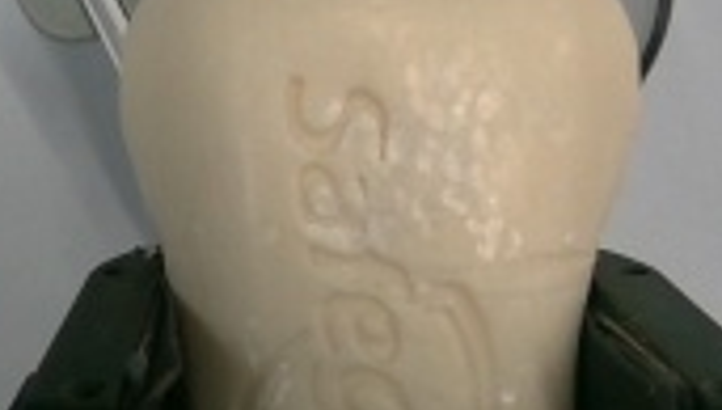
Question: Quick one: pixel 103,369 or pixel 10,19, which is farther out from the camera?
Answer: pixel 10,19

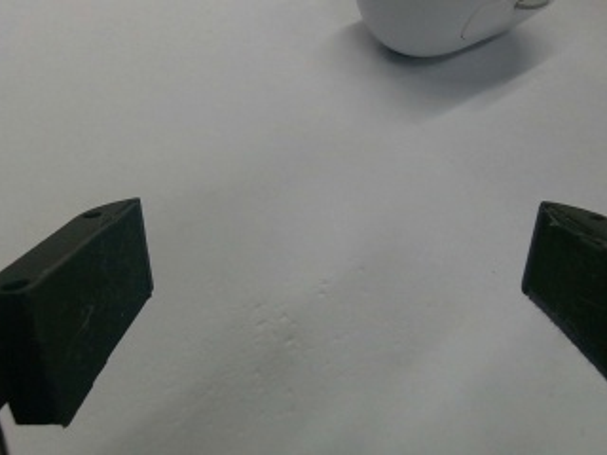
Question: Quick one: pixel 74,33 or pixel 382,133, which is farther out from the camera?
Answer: pixel 74,33

